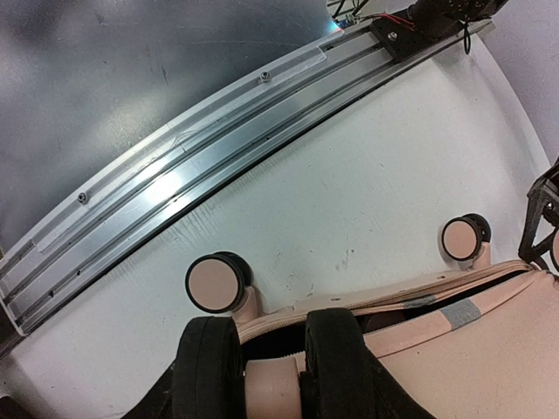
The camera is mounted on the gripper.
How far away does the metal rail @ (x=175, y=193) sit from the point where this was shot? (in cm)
29.9cm

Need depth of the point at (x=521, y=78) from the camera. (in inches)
15.6in

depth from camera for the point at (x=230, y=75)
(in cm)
31.9cm

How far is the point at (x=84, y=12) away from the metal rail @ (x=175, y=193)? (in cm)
30.1cm

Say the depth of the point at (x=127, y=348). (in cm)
28.4cm

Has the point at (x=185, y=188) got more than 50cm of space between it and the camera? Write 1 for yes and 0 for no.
0

